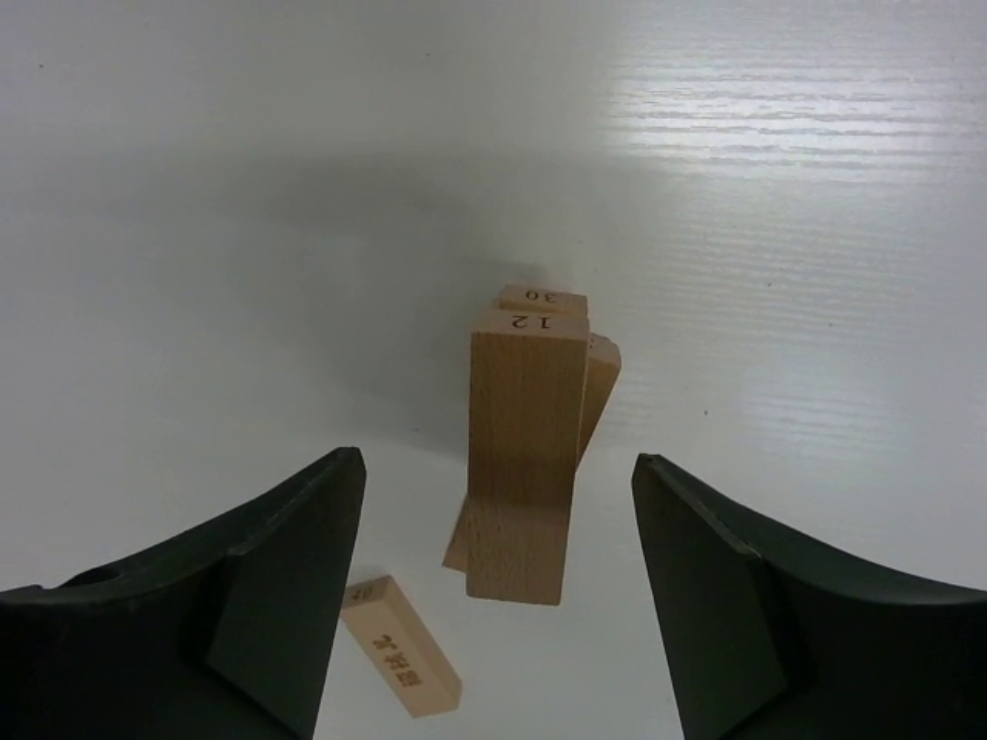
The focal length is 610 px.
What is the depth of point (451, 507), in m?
0.253
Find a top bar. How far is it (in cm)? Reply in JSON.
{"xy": [526, 463], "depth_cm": 14.0}
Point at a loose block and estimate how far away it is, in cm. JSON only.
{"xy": [401, 648], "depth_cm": 27.3}
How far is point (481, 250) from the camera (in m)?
0.206
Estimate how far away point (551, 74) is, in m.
0.182
